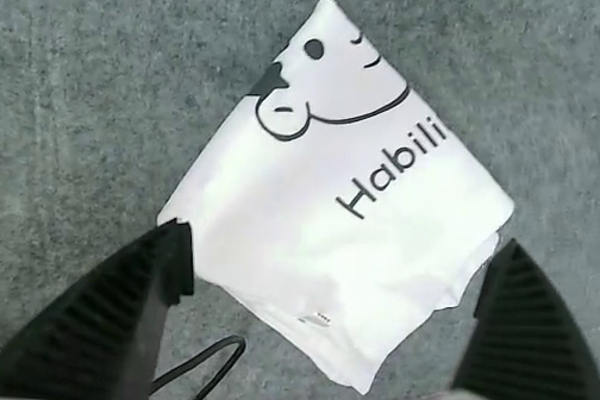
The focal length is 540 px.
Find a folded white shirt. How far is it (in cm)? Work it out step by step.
Location: (379, 242)
Edges: (258, 317), (426, 104)
Span in the image = √((426 - 258)² + (317 - 104)²) = 271 px
Actual span ≈ 14.3 cm
Depth = focal length × actual span / span in the image = 540 × 14.3 / 271 = 28.5 cm
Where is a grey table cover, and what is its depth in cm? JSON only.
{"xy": [32, 29], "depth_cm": 24.9}
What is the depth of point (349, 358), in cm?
29.4
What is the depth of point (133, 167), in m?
0.272
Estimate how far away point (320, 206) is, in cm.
27.8
